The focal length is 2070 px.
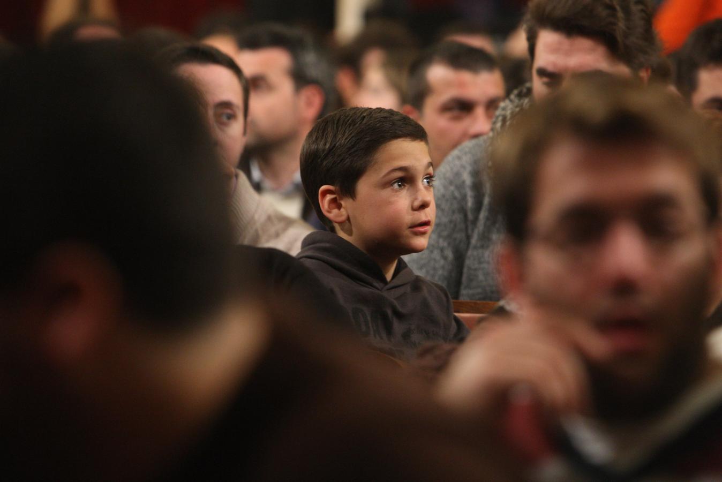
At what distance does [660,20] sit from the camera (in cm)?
984

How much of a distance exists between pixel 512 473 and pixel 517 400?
306 mm

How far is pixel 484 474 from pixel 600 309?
1.61ft

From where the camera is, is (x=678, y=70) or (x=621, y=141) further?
(x=678, y=70)

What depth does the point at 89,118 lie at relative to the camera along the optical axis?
1.43 metres

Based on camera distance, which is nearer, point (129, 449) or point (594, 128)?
point (129, 449)

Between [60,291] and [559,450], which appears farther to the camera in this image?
[559,450]

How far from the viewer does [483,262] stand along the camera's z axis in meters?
5.71

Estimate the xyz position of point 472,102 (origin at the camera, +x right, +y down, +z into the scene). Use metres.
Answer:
(0.44, -0.55, 8.13)

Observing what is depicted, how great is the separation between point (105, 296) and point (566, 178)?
662mm

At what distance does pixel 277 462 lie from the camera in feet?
4.79

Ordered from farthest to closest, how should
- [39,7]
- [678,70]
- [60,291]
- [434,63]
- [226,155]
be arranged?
[39,7] → [434,63] → [678,70] → [226,155] → [60,291]

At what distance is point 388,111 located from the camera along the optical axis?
5.07 meters

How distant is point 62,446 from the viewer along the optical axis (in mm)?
1428

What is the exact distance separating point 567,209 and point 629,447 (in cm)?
23

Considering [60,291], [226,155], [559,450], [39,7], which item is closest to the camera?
[60,291]

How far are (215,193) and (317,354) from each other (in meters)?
0.19

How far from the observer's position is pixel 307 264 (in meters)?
4.70

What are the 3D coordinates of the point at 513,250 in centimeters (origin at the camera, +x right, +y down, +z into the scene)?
(15, 1, 209)

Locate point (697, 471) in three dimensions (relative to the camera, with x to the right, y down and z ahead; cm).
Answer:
(29, 20, 180)

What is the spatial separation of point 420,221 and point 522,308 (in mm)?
2743

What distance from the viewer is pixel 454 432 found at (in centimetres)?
150

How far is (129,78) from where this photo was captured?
1.50 m
